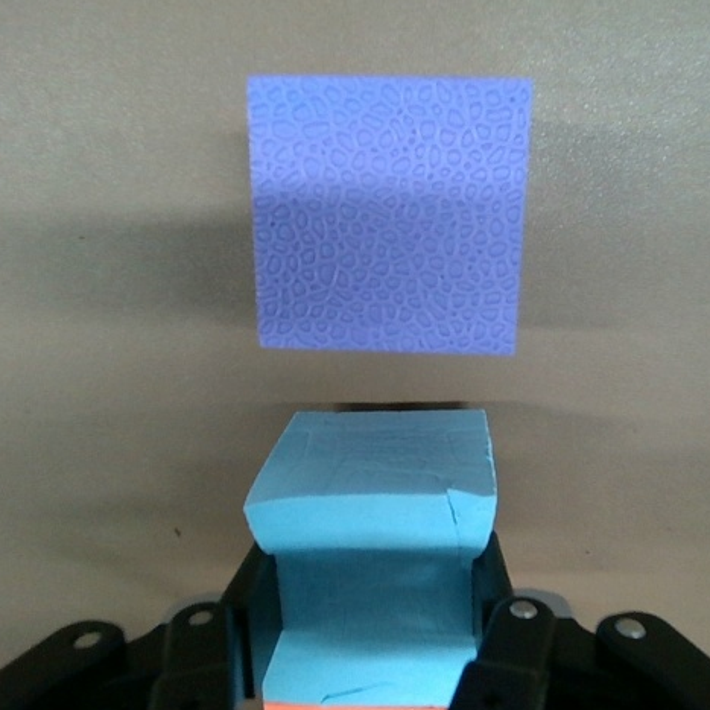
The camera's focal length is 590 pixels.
Input: How wide does the purple block seen at <388, 178> measure? Measure in metres.
Output: 0.057 m.
Input: Between the blue block seen at <371, 505> and the purple block seen at <388, 178>, what's the distance? Measure in metres.
Output: 0.072 m.
